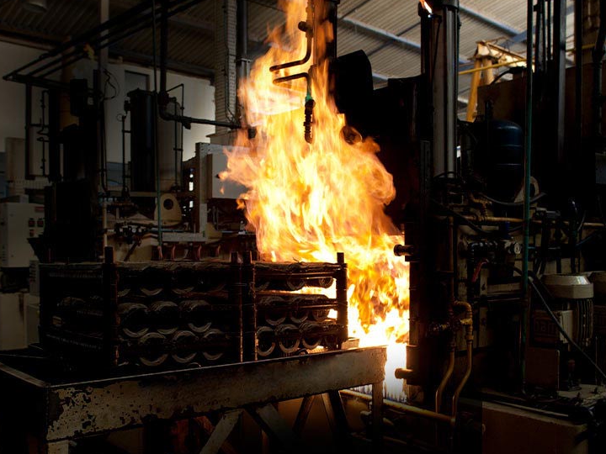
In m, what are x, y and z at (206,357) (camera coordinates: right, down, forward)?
(-0.38, 0.52, 2.28)

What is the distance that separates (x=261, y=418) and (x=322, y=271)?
69cm

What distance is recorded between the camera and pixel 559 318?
3451 mm

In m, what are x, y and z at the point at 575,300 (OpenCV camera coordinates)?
(1.69, 0.46, 3.60)

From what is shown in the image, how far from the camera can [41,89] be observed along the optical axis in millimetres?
12150

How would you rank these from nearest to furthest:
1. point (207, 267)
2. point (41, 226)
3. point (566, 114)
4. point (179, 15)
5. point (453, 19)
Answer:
point (207, 267), point (453, 19), point (566, 114), point (41, 226), point (179, 15)

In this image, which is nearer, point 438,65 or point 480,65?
point 438,65

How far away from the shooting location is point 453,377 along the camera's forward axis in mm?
3438

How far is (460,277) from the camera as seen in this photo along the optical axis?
3.44 metres

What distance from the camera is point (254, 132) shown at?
6.73m

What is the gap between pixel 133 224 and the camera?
22.0ft

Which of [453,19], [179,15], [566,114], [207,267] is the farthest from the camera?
[179,15]

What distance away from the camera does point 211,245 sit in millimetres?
6677

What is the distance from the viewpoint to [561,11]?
14.6 feet

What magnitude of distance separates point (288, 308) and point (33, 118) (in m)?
11.5

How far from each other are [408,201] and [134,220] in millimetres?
4435

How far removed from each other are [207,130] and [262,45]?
7.69 feet

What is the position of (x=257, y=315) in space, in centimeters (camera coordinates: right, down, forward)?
(-19, 38, 245)

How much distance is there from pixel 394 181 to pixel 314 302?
167 cm

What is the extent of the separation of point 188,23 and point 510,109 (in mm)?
9192

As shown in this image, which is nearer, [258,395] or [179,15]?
[258,395]

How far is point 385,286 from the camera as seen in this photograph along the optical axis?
4426mm

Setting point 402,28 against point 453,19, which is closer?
point 453,19
